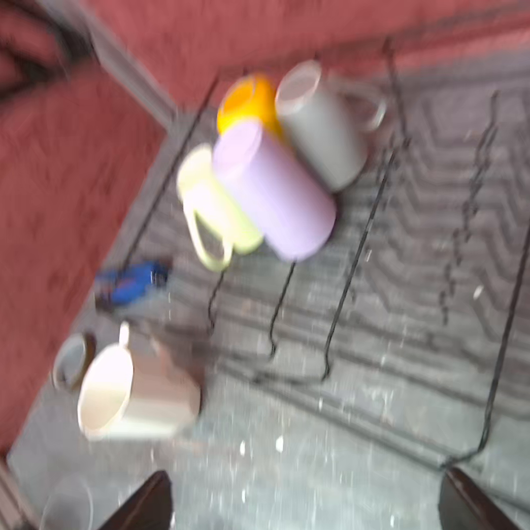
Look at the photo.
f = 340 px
What's the lilac tumbler located at column 281, row 197's width? Reply in plain English.
=> Around 6.8 centimetres, I'd say.
Figure out the length of the lilac tumbler located at column 281, row 197. Reply in plain English.
=> Looks like 14.4 centimetres.
Which is closer to the camera if you compare the glossy yellow mug located at column 206, row 201 and the lilac tumbler located at column 281, row 197? Reply in plain English.
=> The lilac tumbler, it seems.
